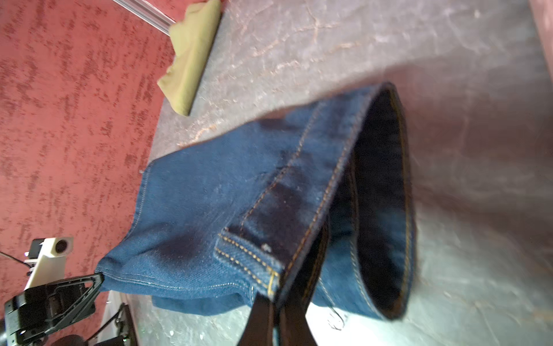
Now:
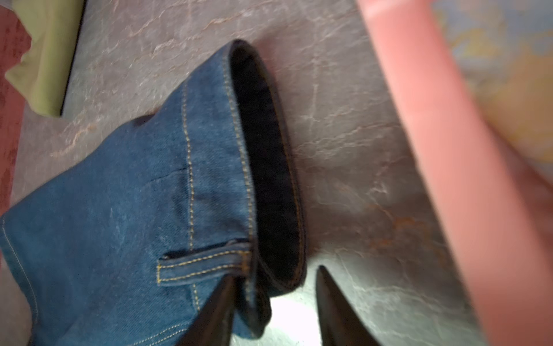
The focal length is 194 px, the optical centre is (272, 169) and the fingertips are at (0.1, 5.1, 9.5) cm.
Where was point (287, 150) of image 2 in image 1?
[407, 185]
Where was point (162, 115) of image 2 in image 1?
[290, 127]
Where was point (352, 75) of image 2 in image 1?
[526, 113]
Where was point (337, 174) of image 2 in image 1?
[490, 220]
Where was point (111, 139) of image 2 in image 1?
[237, 132]
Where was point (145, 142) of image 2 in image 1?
[269, 143]
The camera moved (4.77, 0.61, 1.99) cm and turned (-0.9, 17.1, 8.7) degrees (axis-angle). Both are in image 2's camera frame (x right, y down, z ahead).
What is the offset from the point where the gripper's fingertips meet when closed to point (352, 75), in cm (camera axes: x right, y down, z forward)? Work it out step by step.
In image 1: (526, 113)
Lens distortion: small
With the camera's turn undone = (526, 113) rotated by (0.9, -17.1, -8.7) degrees = (404, 99)
Parallax in x = 404 - 352 = 52 px
Pixels from centre = 404 - 272 = 132 px
Depth = (focal length * move right - pixels from centre * move ahead) / parallax = (194 * 4.77 - 132 * 1.99) / 52 = (925.38 - 262.68) / 52 = 662.7 / 52 = 12.7 cm
Right of the camera: about 5.2 cm
Down from the camera: about -5.7 cm
From the fingertips = (right, down, depth) - fingertips = (5.2, -5.7, 12.7) - (0.1, 5.1, 9.5) = (5.1, -10.8, 3.2) cm
Between the fingers? no
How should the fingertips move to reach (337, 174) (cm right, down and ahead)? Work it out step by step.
In image 1: (490, 220)
Lens distortion: small
With the camera's turn undone = (490, 220) rotated by (0.9, -17.1, -8.7) degrees = (393, 184)
Parallax in x = 393 - 337 = 56 px
Pixels from centre = 393 - 272 = 121 px
Depth = (focal length * move right - pixels from centre * move ahead) / parallax = (194 * 4.77 - 121 * 1.99) / 56 = (925.38 - 240.79) / 56 = 684.59 / 56 = 12.2 cm
Right of the camera = (x - centre x) * depth / focal length = (337 - 272) * 12.2 / 194 = 4.1 cm
Down from the camera = (y - centre y) * depth / focal length = (174 - 169) * 12.2 / 194 = 0.3 cm
From the fingertips = (right, down, depth) - fingertips = (4.1, 0.3, 12.2) - (0.1, 5.1, 9.5) = (4.0, -4.8, 2.7) cm
Between the fingers? no
